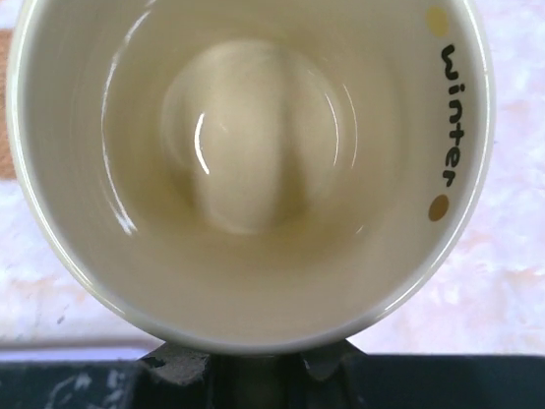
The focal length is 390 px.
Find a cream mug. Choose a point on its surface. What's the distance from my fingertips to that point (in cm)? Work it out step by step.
Where the fingertips would meet: pixel (263, 288), depth ≈ 14.9 cm
Cream mug: pixel (252, 171), depth ≈ 14.4 cm
Ahead = object depth - fingertip depth = 14.4 - 14.9 = -0.5 cm
Right of the fingertips ≈ -0.4 cm
Down from the fingertips ≈ -4.4 cm
Straight-line distance = sqrt(ahead^2 + right^2 + down^2) = sqrt((-0.5)^2 + (-0.4)^2 + (-4.4)^2) = 4.4 cm
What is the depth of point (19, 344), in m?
0.254
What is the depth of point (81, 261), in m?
0.071
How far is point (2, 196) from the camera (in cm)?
25.6
